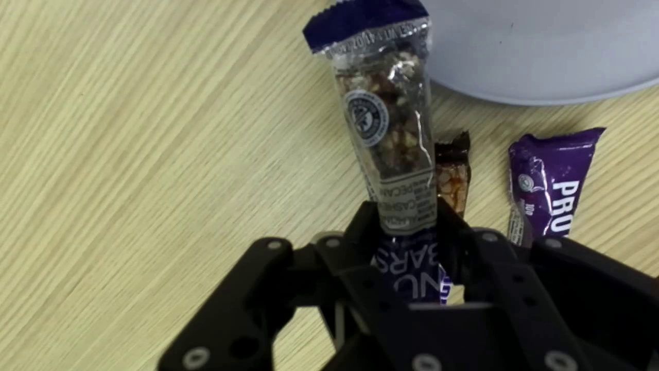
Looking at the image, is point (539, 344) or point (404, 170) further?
point (404, 170)

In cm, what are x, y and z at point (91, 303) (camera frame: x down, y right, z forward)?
(8.8, -17.4, 27.2)

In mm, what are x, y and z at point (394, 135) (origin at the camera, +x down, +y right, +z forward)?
(-16, 22, 135)

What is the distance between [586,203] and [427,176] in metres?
0.142

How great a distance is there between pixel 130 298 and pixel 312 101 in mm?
193

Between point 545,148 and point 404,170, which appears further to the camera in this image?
point 545,148

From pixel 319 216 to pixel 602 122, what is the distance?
0.168 meters

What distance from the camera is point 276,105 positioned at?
0.214 m

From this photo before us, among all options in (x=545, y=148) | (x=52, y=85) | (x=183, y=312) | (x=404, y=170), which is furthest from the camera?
(x=183, y=312)

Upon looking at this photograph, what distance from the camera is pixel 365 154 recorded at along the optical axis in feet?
0.463

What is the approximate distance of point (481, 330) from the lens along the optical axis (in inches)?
3.40

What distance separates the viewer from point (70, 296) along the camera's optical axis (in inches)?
10.65

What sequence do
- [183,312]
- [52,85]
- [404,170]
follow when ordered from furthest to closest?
[183,312] > [52,85] > [404,170]

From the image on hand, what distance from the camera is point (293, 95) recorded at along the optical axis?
0.693ft

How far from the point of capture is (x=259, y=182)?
0.231 metres

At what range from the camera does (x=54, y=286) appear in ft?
0.879

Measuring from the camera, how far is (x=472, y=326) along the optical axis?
0.087m

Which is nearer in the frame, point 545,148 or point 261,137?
point 545,148

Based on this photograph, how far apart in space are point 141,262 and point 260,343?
0.685 feet

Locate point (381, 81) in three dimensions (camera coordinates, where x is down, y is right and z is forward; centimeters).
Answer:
(-3.4, 1.7, 12.9)

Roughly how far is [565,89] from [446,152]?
0.216ft

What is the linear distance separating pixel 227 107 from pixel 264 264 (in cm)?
13.0

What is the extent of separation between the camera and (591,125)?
208 mm
